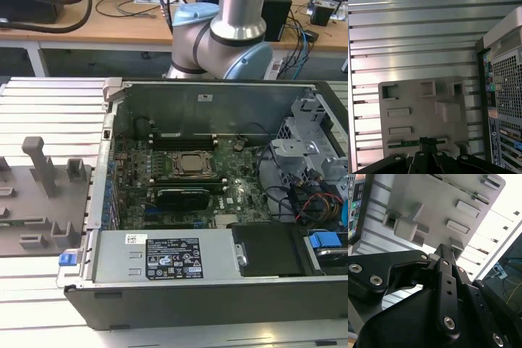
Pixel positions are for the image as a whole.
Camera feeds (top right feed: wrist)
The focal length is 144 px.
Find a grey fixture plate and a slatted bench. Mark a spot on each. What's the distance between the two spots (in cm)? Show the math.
Grey fixture plate: pixel (419, 120), depth ≈ 36.2 cm
Slatted bench: pixel (412, 40), depth ≈ 37.7 cm
Difference across the image ≈ 20.7 cm
Depth difference = 37.7 - 36.2 = 1.5 cm
Straight-line distance = √(difference across the image² + depth difference²) = √(20.7² + 1.5²) = 20.8 cm
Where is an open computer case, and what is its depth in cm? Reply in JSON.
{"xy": [510, 72], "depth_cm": 26.8}
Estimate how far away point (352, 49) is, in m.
0.37
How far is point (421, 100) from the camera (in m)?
0.36
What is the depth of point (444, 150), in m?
0.36
